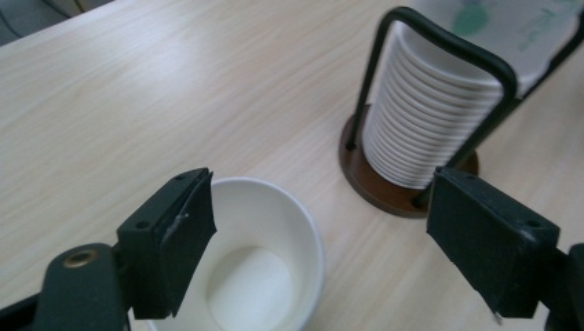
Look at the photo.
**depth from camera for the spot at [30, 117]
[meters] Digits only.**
0.254

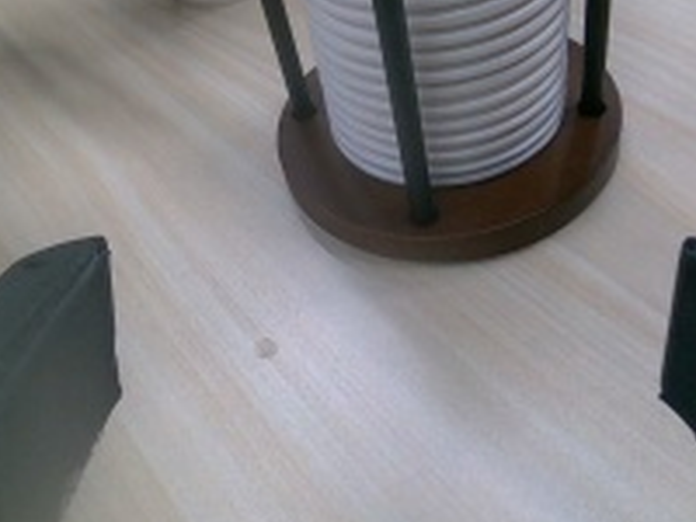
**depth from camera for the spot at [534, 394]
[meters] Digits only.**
0.187

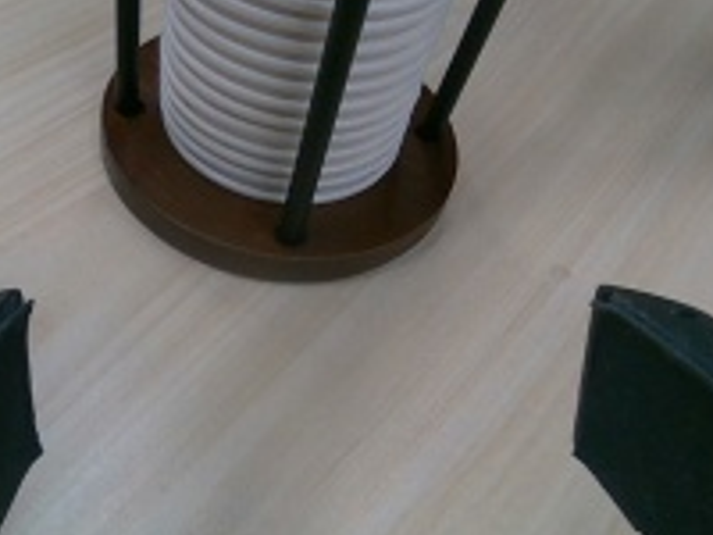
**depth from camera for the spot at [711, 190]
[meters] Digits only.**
0.285

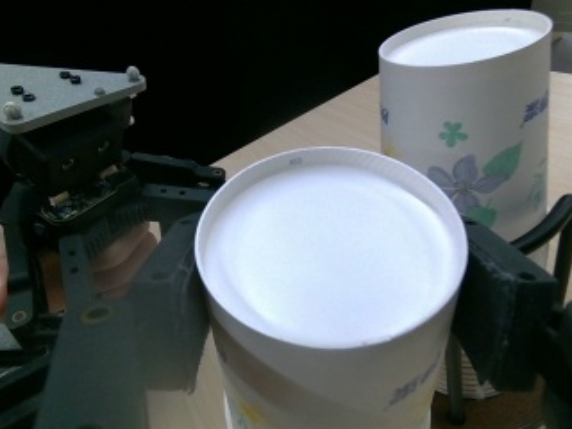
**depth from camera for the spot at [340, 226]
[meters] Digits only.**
0.083

